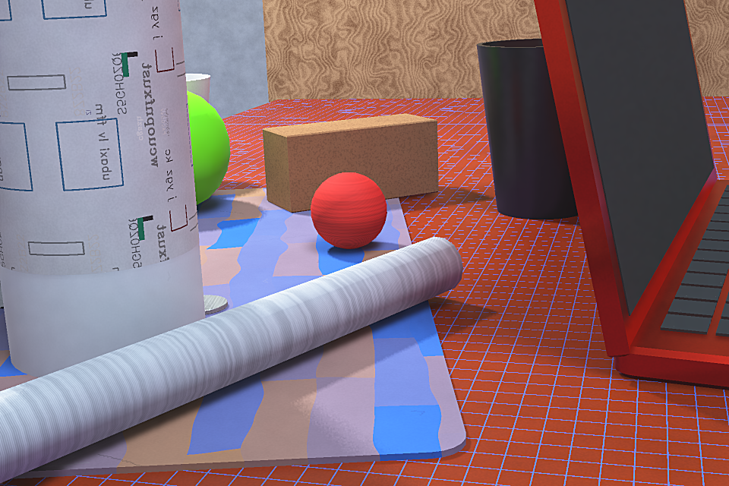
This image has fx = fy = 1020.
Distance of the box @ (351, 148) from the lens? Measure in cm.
63 centimetres
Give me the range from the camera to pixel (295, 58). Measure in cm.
122 centimetres
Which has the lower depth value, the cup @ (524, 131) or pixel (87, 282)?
pixel (87, 282)
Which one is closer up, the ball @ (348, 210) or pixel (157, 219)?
pixel (157, 219)
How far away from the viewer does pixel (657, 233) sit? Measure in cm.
42 centimetres
